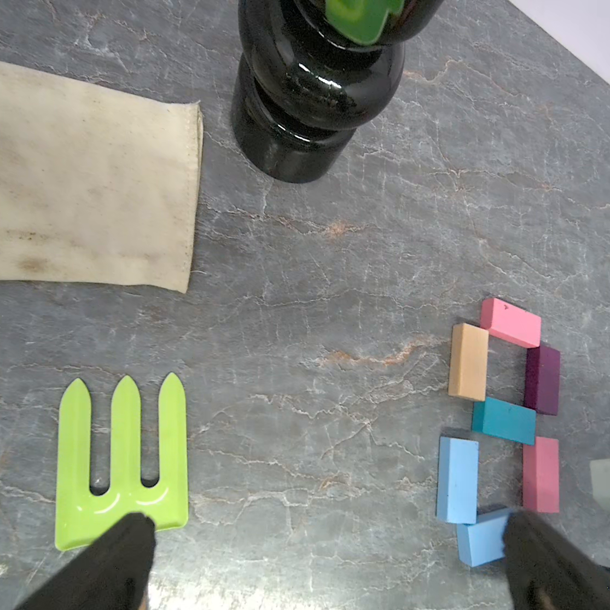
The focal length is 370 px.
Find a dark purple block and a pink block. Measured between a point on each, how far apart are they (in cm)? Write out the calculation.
Dark purple block: pixel (544, 359), depth ≈ 35.3 cm
Pink block: pixel (508, 322), depth ≈ 34.2 cm
Difference in the image plane ≈ 5.2 cm
Depth difference = 35.3 − 34.2 = 1.1 cm
Distance = √(difference in the image plane² + depth difference²) = √(5.2² + 1.1²) = 5.3 cm
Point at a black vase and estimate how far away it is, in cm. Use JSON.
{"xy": [314, 83], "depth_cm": 20.7}
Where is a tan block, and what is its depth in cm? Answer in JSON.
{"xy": [468, 370], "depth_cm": 31.7}
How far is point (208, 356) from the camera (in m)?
0.25
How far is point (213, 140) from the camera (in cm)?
27.7
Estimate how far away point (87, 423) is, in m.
0.22
